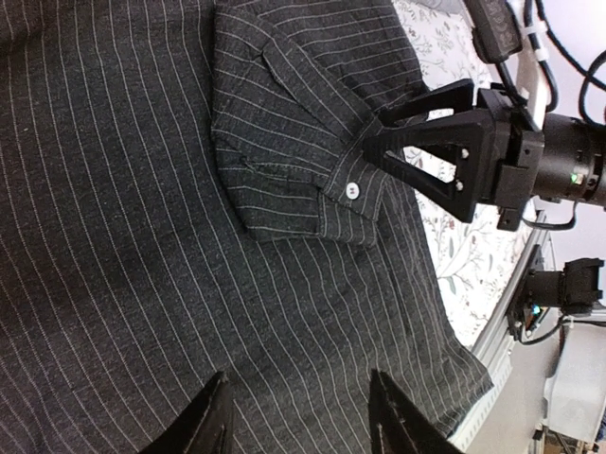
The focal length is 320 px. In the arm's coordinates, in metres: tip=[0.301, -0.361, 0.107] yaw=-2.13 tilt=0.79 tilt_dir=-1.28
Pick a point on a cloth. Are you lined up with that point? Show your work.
Cloth: pixel (144, 288)
Spot straight below the gripper: (207, 328)
Offset right in the picture ≈ -0.036 m
Offset up in the picture ≈ 0.024 m
Picture right, in the arm's axes = (cos(yaw), sin(yaw)) = (cos(-2.13), sin(-2.13)) = (-0.531, -0.848)
Picture up, in the arm's axes = (-sin(yaw), cos(yaw)) = (0.848, -0.531)
Move = offset right × picture right + offset up × picture up = -0.036 × (-0.531, -0.848) + 0.024 × (0.848, -0.531) = (0.039, 0.018) m
Target = tip + move = (0.301, -0.361) + (0.039, 0.018) = (0.340, -0.343) m
Distance to move = √(0.039² + 0.018²) = 0.043 m
Lined up (within 0.02 m)? 0.043 ≥ 0.02, so no
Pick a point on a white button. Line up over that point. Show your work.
White button: pixel (352, 189)
Spot straight below the gripper: (207, 328)
Offset right in the picture ≈ 0.099 m
Offset up in the picture ≈ 0.090 m
Picture right, in the arm's axes = (cos(yaw), sin(yaw)) = (cos(-2.13), sin(-2.13)) = (-0.531, -0.848)
Picture up, in the arm's axes = (-sin(yaw), cos(yaw)) = (0.848, -0.531)
Move = offset right × picture right + offset up × picture up = 0.099 × (-0.531, -0.848) + 0.090 × (0.848, -0.531) = (0.024, -0.132) m
Target = tip + move = (0.301, -0.361) + (0.024, -0.132) = (0.325, -0.493) m
Distance to move = √(0.024² + (-0.132)²) = 0.134 m
Lined up already (within 0.02 m)? 0.134 ≥ 0.02, so no
